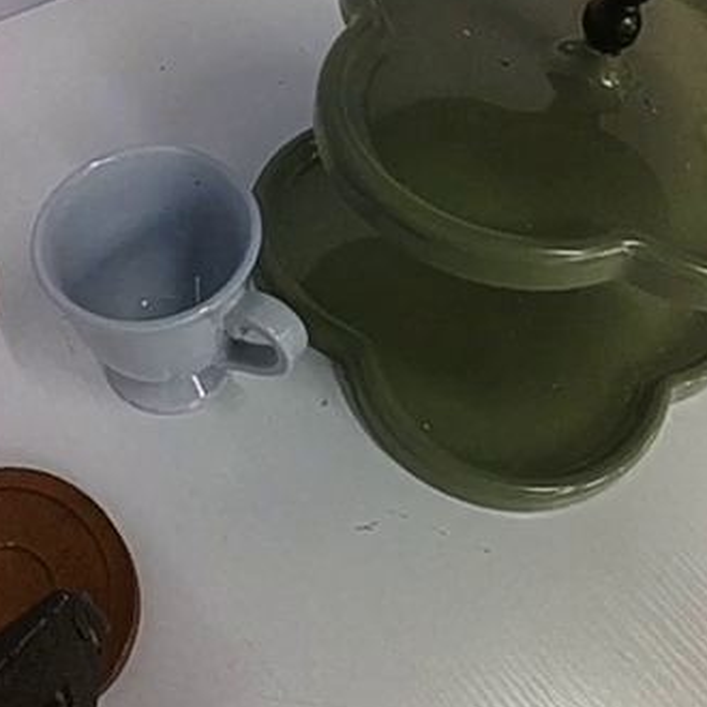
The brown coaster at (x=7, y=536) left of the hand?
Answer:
yes
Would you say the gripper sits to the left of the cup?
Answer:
no
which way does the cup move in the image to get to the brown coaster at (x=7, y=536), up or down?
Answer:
down
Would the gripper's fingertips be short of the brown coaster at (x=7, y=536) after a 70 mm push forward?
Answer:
yes
